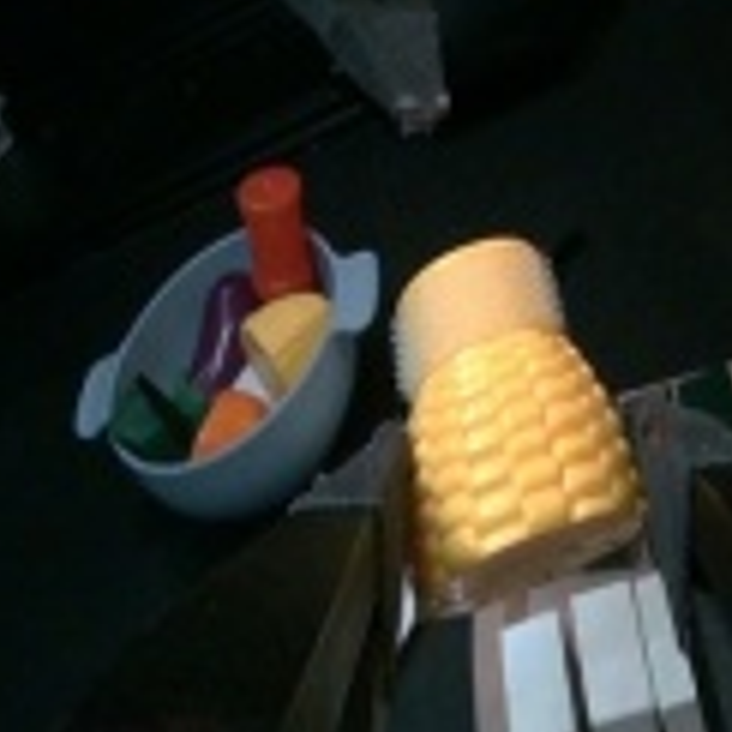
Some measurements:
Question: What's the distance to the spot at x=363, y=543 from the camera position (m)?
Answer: It's about 0.108 m away.

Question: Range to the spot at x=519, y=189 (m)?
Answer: About 0.503 m from the camera.

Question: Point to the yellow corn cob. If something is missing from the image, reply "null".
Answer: x=507, y=453

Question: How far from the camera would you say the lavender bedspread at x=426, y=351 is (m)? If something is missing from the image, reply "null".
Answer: null

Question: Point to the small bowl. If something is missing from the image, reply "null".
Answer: x=237, y=369

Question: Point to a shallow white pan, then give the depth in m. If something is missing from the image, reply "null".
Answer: null

